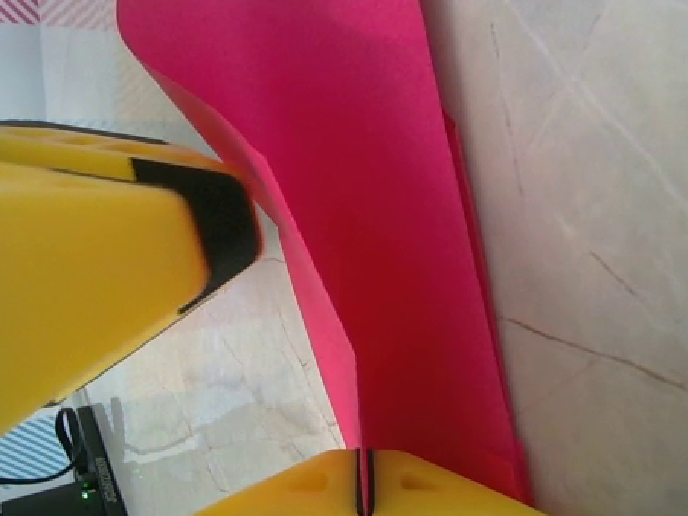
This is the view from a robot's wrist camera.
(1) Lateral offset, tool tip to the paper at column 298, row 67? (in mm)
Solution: Something like 12 millimetres to the left.
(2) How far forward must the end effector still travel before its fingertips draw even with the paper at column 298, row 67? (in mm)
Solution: 44 millimetres along the approach axis.
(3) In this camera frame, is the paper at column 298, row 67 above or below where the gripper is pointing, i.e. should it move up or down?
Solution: Head up to aim at the paper at column 298, row 67.
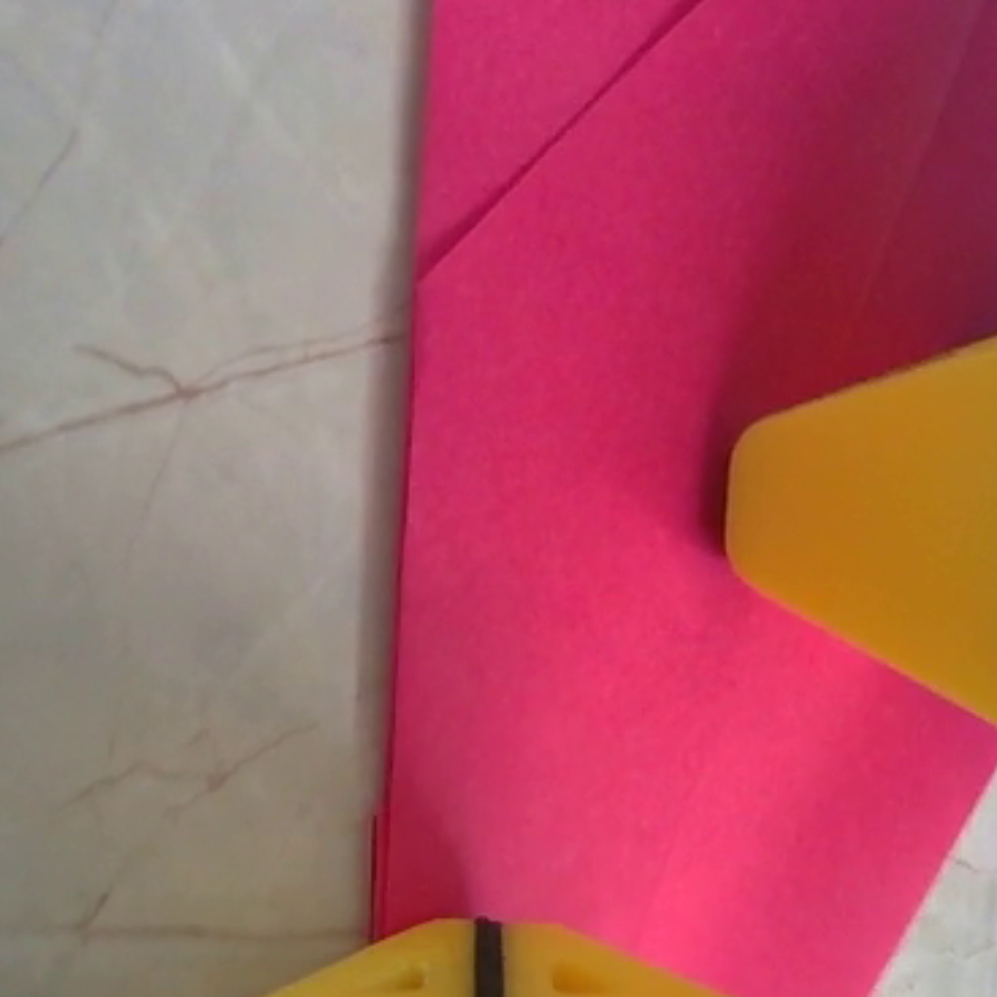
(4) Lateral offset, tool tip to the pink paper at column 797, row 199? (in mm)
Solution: Something like 31 millimetres to the right.
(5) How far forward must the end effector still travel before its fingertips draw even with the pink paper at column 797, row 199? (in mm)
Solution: 43 millimetres along the approach axis.
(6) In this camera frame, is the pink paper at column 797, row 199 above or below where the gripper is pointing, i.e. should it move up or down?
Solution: Head up to aim at the pink paper at column 797, row 199.
